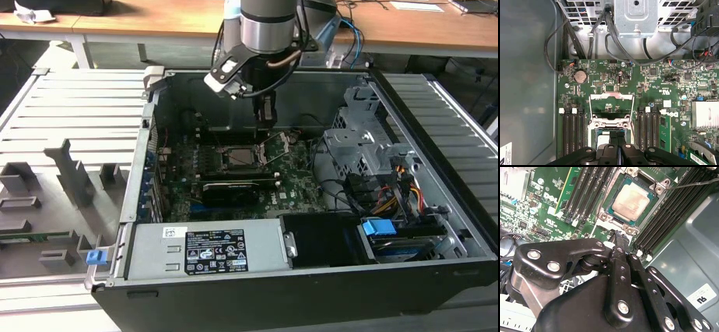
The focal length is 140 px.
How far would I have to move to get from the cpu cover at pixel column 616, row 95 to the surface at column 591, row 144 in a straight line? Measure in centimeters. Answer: roughly 9.2 cm
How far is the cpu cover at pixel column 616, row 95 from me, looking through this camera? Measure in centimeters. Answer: It's 22.4 cm away.
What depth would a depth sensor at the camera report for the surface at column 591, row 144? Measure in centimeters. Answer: Roughly 22.4 cm.
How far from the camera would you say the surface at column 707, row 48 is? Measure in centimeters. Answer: 22.1 cm or so.
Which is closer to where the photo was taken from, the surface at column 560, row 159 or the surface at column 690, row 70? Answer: Going with the surface at column 560, row 159.
